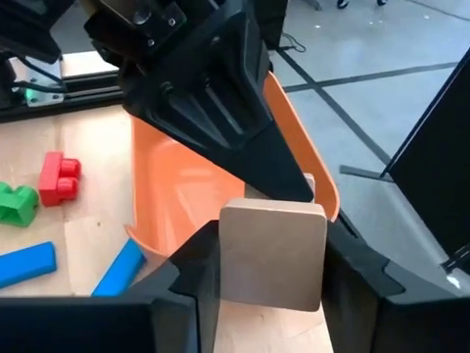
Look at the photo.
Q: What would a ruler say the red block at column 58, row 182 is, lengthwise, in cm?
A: 6.5 centimeters.
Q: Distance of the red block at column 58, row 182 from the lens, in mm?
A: 369 millimeters.
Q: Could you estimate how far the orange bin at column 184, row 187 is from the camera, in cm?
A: 41.1 centimeters.
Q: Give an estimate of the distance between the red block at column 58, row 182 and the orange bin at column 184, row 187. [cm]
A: 14.7 centimeters.
